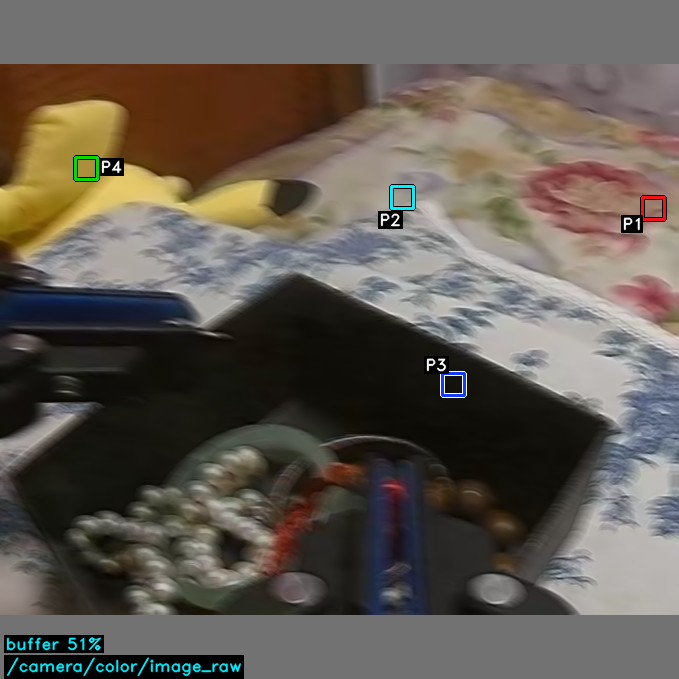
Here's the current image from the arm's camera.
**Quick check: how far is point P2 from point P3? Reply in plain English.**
My estimate is 79.1 centimeters.

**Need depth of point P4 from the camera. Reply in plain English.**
It's 59.4 centimeters away.

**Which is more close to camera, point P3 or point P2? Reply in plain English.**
Point P3, I think.

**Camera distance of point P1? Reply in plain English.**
The camera is 86.7 centimeters from point P1.

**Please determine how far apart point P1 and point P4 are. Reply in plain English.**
86.4 centimeters

